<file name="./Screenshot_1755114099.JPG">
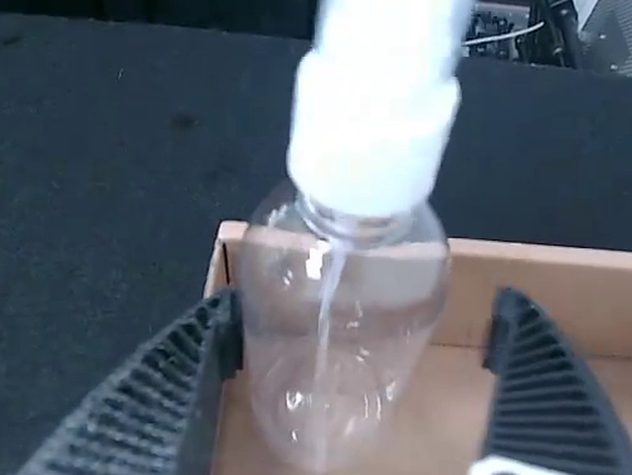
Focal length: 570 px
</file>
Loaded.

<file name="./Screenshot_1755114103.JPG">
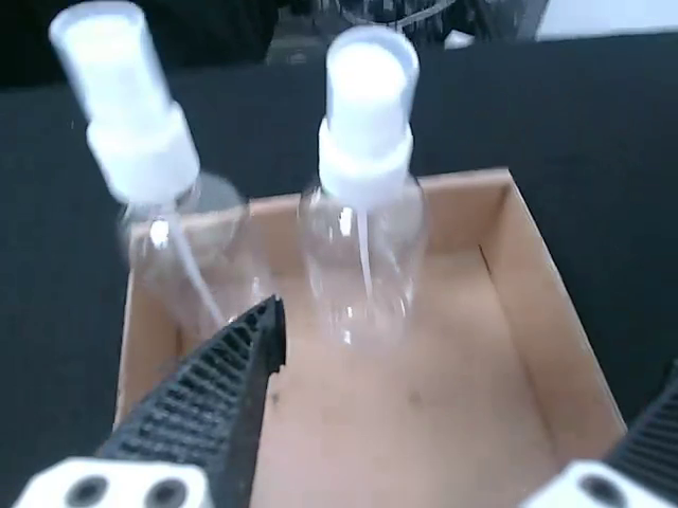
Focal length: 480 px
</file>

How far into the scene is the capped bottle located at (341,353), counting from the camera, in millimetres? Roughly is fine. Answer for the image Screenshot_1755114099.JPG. about 129 mm
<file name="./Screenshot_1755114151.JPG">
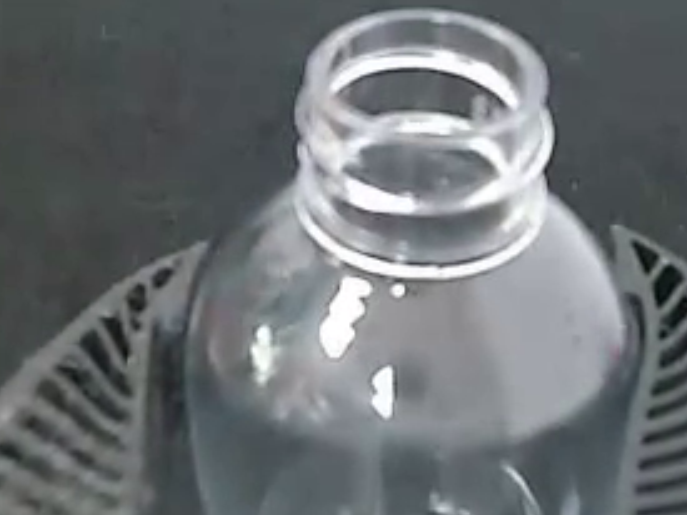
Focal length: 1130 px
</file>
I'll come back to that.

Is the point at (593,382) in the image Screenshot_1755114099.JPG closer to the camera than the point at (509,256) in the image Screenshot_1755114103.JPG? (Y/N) Y
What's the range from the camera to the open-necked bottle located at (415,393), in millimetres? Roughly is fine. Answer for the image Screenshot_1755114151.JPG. about 105 mm
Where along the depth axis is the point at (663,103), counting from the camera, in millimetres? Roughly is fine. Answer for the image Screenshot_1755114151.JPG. about 240 mm
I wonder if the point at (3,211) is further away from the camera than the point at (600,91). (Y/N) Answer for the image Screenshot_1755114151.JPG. N
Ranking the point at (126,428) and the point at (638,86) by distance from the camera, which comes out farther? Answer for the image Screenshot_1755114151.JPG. the point at (638,86)
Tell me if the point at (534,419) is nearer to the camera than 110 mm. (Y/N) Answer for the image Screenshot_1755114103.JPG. N
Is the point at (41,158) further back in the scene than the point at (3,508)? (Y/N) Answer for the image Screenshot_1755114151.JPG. Y
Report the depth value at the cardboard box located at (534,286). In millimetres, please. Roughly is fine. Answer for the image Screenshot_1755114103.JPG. about 191 mm
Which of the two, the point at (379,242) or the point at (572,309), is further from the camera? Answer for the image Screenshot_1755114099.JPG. the point at (572,309)
